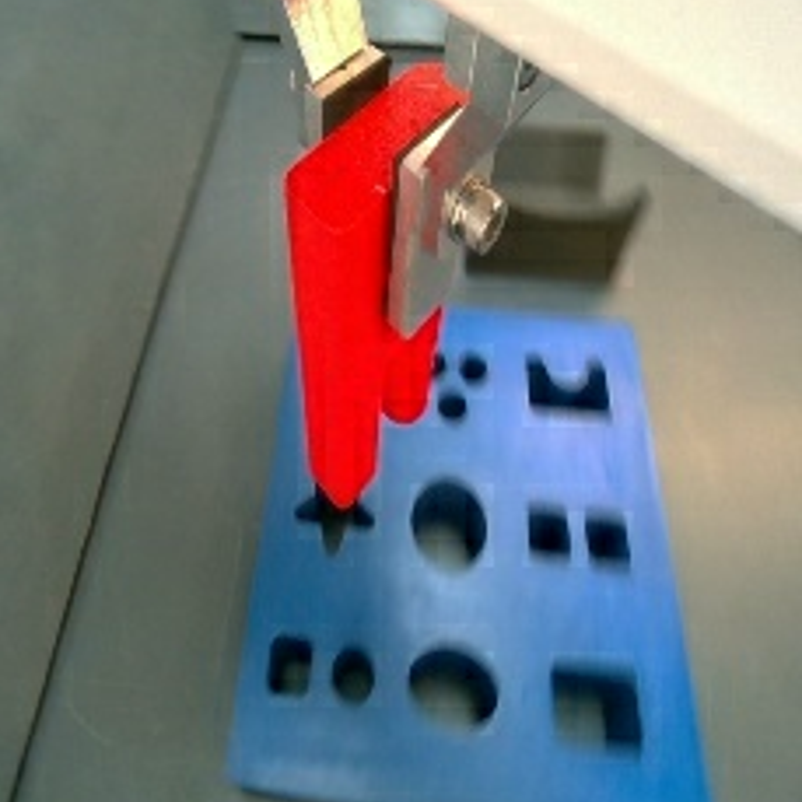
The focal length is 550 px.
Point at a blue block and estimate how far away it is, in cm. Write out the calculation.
Location: (495, 632)
Opposite edges: (257, 565), (670, 565)
Apparent size = 670 − 257 = 413 px
True size ≈ 22.7 cm
Depth = focal length × true size / apparent size = 550 × 22.7 / 413 = 30.2 cm
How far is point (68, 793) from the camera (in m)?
0.30
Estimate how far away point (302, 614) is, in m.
0.29
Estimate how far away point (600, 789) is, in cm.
25.5
